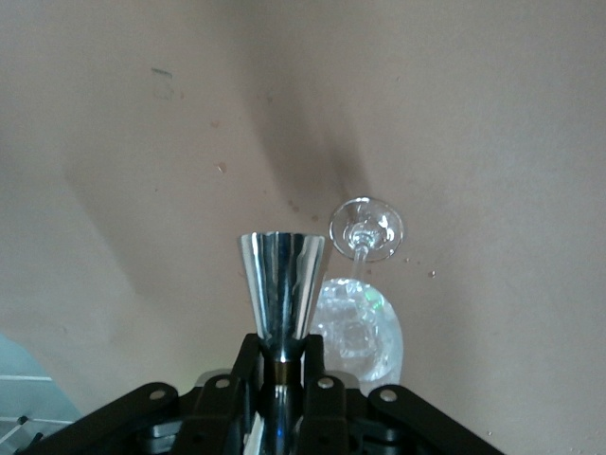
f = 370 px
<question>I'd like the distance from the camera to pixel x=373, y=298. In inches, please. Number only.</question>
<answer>9.2</answer>
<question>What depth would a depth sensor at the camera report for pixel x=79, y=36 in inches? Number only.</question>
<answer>12.5</answer>
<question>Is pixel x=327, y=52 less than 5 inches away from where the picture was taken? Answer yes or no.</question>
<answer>no</answer>
